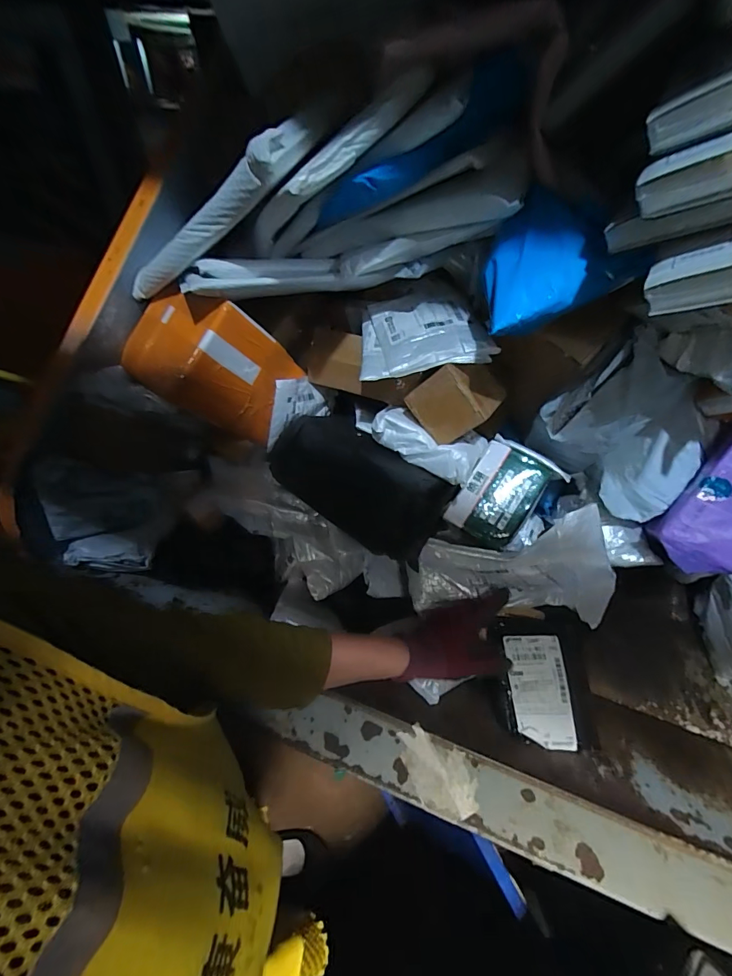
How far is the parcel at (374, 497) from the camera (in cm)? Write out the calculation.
Edge pixels: (279, 434), (434, 533)
Actual size: about 27.2 cm
Size in pixels = sqrt((434 - 279)^2 + (533 - 434)^2) = 184 px
Focal length: about 420 px
Distance = focal length * actual size / size in pixels = 420 * 27.2 / 184 = 62.1 cm
